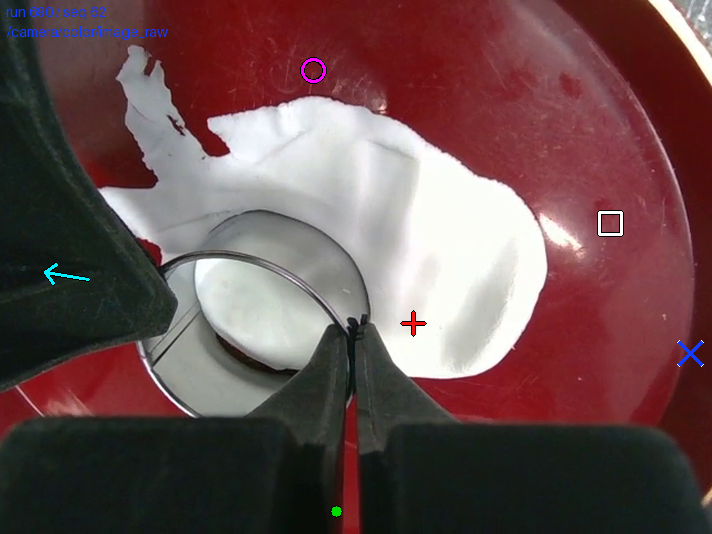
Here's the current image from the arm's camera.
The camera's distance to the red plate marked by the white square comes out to 13.5 centimeters.
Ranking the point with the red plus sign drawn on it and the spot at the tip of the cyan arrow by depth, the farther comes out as the point with the red plus sign drawn on it.
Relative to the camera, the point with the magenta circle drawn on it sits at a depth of 13.2 centimeters.
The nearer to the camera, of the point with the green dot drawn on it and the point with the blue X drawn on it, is the point with the green dot drawn on it.
